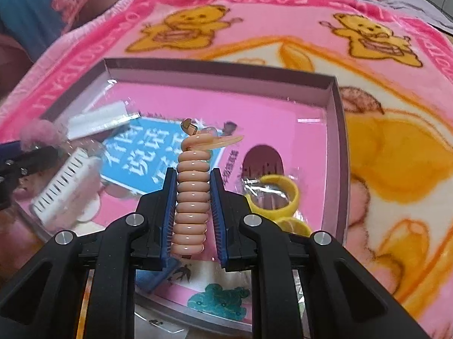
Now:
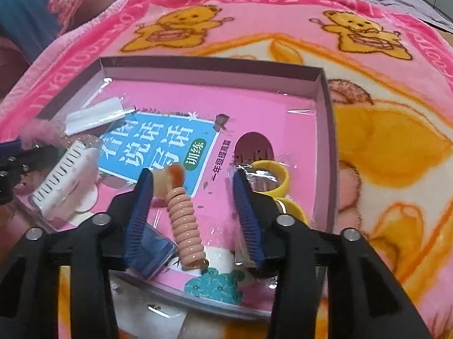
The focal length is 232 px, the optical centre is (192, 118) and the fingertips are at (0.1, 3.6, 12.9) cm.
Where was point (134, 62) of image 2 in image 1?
[139, 64]
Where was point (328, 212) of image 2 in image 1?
[337, 229]
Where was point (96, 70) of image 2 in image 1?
[101, 71]
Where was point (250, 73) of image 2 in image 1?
[259, 79]
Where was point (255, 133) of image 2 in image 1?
[264, 146]
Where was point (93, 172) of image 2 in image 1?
[96, 181]
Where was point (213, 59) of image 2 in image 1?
[221, 63]
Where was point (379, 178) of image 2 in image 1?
[387, 192]
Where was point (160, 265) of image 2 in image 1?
[164, 279]
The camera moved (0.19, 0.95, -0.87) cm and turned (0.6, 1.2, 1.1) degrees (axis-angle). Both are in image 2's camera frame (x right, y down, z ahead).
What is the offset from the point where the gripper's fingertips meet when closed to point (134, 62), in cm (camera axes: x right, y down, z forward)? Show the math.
Match in image 1: (139, 64)
Lens distortion: small
Without the rotation = (139, 64) rotated by (-0.6, -1.2, -1.1) degrees = (133, 67)
Parallax in y = 67 − 62 = 5 px, too small to triangulate
Estimated depth ≈ 30.2 cm
Right of the camera ≈ -7.9 cm
Down from the camera ≈ -7.7 cm
From the fingertips = (right, down, depth) − fingertips = (-7.9, -7.7, 30.2) − (0.1, 3.6, 12.9) = (-8.0, -11.3, 17.3) cm
If I closed now, would that point be between the fingertips? no
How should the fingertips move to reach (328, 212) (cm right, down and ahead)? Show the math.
Match in image 1: (337, 229)
Lens distortion: too large to triangulate
Estimated depth ≈ 11.8 cm
Right of the camera ≈ 8.5 cm
Down from the camera ≈ 5.9 cm
From the fingertips = (right, down, depth) − fingertips = (8.5, 5.9, 11.8) − (0.1, 3.6, 12.9) = (8.4, 2.3, -1.1) cm
If I closed now, would that point be between the fingertips? no
